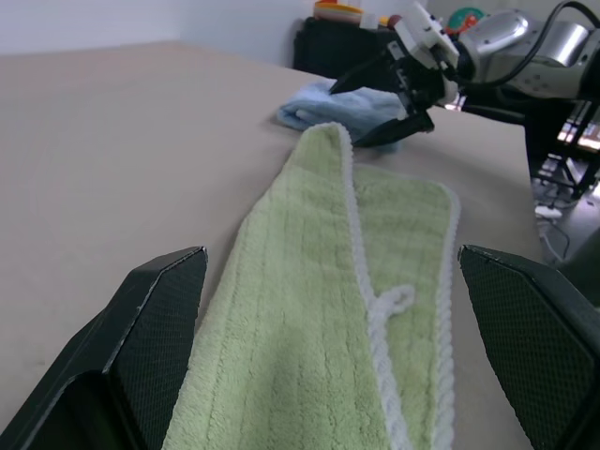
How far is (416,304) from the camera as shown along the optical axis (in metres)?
0.222

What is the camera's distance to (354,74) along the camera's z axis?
46.6 cm

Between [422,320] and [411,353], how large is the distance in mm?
28

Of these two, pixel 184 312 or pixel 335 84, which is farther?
pixel 335 84

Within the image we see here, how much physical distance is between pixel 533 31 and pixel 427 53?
99 mm

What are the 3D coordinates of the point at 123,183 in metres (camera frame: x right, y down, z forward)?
(-0.144, -0.034, 0.299)

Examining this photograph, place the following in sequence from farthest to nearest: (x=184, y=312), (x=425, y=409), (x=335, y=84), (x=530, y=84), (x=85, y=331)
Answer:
(x=335, y=84) → (x=530, y=84) → (x=425, y=409) → (x=184, y=312) → (x=85, y=331)

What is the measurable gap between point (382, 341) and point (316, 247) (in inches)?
2.96

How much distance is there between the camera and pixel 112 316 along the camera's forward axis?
64mm

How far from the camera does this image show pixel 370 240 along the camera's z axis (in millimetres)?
274

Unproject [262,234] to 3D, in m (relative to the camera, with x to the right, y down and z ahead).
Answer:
(-0.025, 0.006, 0.237)

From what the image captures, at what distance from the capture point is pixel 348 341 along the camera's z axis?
0.182 m

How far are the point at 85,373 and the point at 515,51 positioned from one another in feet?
1.357

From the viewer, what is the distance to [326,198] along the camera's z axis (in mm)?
290

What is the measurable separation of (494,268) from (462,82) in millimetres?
341

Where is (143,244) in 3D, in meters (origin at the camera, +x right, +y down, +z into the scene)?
(-0.101, 0.012, 0.238)

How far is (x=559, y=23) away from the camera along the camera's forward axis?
0.335m

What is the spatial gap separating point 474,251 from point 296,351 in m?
0.103

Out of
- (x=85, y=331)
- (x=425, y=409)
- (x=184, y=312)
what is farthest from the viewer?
(x=425, y=409)

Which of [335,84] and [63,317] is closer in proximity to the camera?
[63,317]

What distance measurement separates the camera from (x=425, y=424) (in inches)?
6.27

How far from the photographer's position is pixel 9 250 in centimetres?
21.6

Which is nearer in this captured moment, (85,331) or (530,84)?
(85,331)
